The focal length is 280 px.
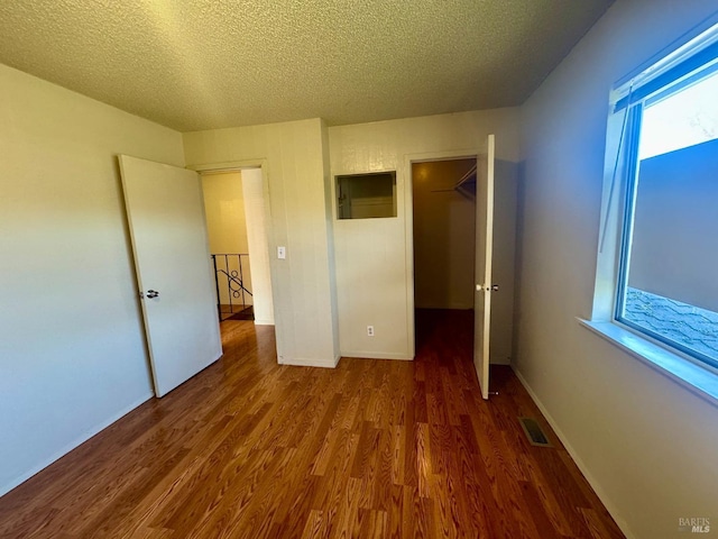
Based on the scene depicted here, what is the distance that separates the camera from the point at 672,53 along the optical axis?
3.26 feet

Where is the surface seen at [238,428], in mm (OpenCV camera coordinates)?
(-856, 1126, 1991)

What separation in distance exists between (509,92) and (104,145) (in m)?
3.07

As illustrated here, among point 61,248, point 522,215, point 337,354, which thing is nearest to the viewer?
point 61,248

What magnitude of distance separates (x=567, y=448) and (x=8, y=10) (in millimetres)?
3530

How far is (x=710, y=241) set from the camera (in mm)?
929

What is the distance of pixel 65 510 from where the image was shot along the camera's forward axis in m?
1.43

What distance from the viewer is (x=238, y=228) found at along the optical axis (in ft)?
17.2

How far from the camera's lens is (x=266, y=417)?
6.91 ft

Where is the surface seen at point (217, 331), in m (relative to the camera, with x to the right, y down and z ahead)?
(-1.56, 0.68, 3.08)

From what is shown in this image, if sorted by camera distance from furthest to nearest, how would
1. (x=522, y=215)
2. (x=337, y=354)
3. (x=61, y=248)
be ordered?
(x=337, y=354) > (x=522, y=215) > (x=61, y=248)

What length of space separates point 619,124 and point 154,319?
326 centimetres

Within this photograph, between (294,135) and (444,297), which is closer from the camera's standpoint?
(294,135)

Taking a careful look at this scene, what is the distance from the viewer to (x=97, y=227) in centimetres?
203

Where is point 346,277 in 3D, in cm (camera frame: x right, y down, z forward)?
(-13, 9, 292)

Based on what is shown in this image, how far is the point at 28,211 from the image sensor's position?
1.66 m

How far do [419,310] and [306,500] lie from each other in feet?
11.7

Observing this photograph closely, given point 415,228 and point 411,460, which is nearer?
point 411,460

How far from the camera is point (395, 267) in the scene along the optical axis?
9.18 ft

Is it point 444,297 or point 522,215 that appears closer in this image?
point 522,215

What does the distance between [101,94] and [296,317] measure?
2.25 m

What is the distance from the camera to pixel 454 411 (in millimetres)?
2068

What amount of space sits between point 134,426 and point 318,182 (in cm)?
239
